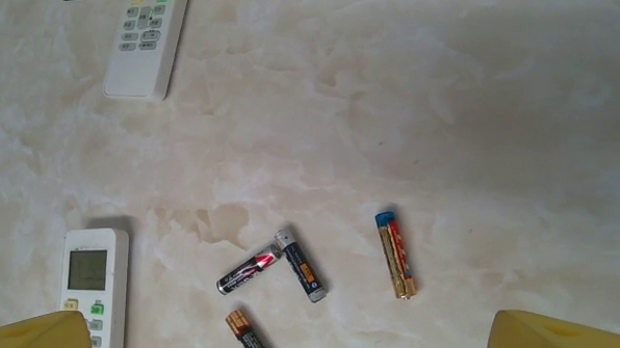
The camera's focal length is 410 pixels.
Prompt: Which sits closer to the frame's right border: the white remote control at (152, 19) or the battery at (288, 244)?
(1) the battery
(2) the white remote control
Response: 1

Prompt: Is less or more of the white remote control found on the photo's right half than on its left half?
(1) more
(2) less
Response: 2

